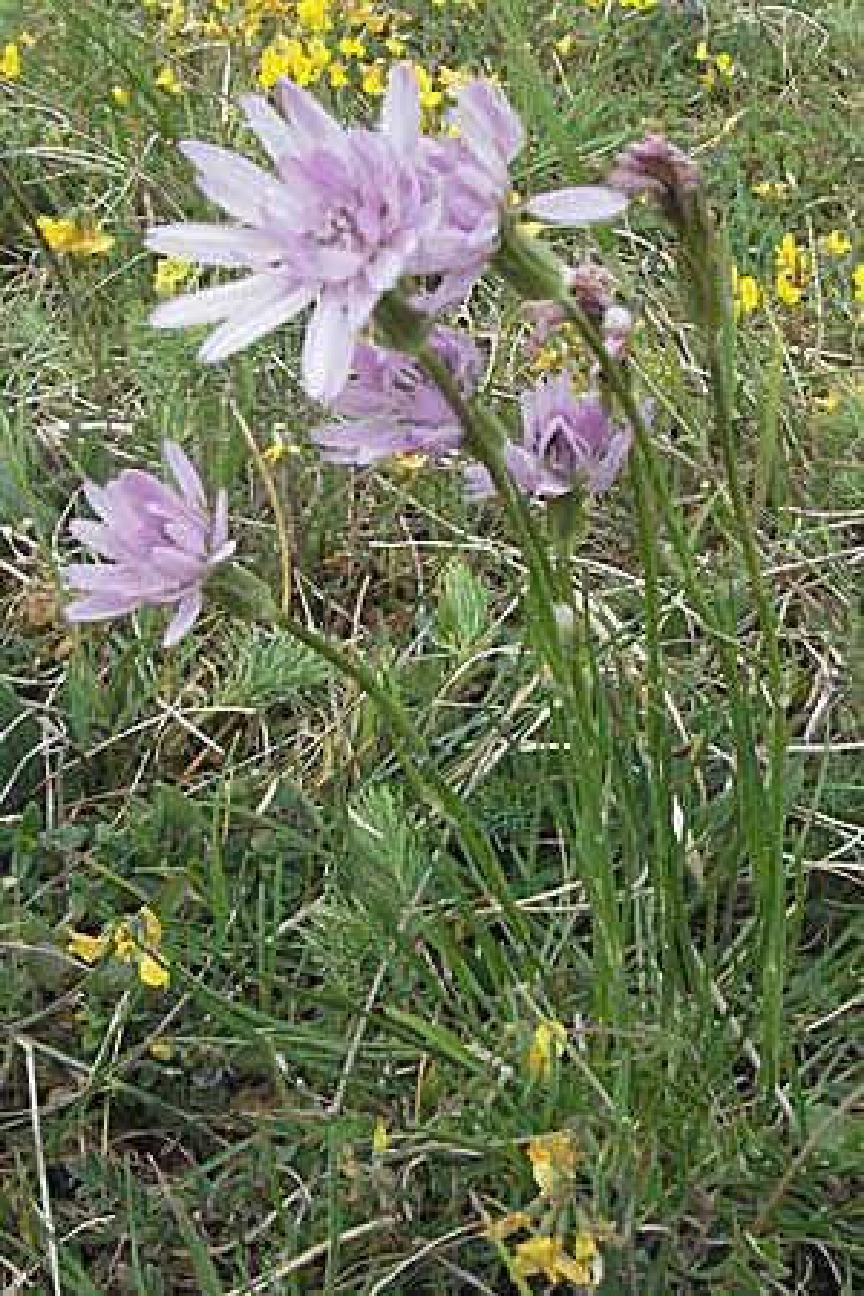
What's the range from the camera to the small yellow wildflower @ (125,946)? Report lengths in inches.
21.0 inches
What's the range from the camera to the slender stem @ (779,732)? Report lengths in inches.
18.1 inches
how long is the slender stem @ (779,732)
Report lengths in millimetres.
117 millimetres
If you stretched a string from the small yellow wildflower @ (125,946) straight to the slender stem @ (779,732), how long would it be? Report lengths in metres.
0.133 metres
